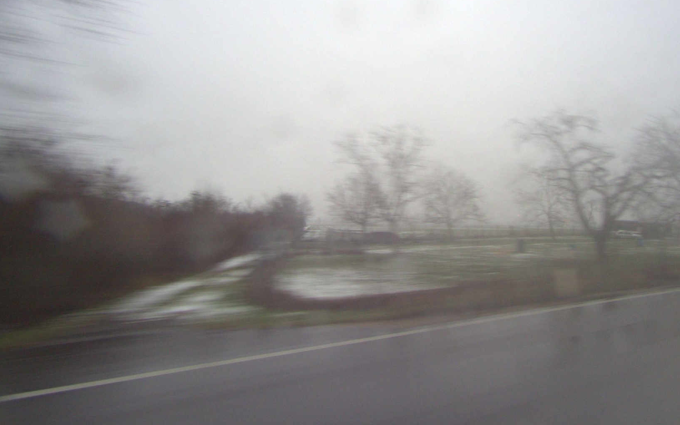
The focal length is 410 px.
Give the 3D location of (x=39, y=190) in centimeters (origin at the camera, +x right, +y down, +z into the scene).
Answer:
(-688, -47, 970)

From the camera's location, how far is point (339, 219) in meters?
28.3

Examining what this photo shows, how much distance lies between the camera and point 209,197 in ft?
69.2

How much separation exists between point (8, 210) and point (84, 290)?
2.86m

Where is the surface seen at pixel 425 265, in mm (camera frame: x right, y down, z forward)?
(4529, 2689, 21559)

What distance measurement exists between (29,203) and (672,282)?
15804mm

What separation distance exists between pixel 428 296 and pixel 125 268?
9.41m

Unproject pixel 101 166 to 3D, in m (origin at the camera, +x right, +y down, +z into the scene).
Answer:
(-6.35, -1.18, 11.24)

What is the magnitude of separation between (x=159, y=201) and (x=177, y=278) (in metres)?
3.14

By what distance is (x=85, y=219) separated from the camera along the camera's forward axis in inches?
441

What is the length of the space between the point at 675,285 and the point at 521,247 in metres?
25.6

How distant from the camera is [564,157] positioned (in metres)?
26.0

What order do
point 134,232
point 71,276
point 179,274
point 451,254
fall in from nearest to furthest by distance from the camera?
point 71,276 → point 134,232 → point 179,274 → point 451,254

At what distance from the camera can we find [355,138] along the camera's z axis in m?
28.6

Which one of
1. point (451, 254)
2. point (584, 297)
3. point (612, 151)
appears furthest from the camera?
point (451, 254)

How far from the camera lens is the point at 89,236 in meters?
11.2

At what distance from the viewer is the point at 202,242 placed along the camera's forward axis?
2126 cm

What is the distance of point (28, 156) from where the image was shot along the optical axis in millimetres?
9125

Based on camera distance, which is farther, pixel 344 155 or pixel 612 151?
pixel 344 155

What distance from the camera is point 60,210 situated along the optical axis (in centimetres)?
1038

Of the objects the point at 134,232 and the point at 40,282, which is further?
the point at 134,232

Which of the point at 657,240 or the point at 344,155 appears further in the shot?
the point at 344,155

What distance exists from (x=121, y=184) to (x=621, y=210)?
26.3 metres
